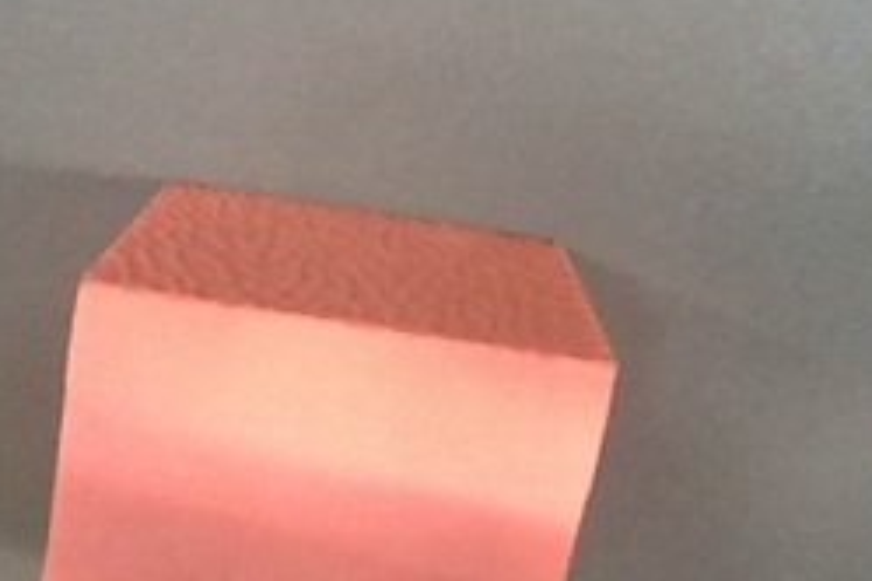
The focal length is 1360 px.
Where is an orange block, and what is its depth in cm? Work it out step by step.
Position in the image: (337, 407)
Edge pixels: (61, 469), (573, 549)
Apparent size = √((573 − 61)² + (549 − 469)²) = 518 px
Real size ≈ 5.8 cm
Depth = focal length × real size / apparent size = 1360 × 5.8 / 518 = 15.2 cm
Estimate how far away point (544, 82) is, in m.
0.200
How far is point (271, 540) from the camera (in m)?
0.153
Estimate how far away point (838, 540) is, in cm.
21.5
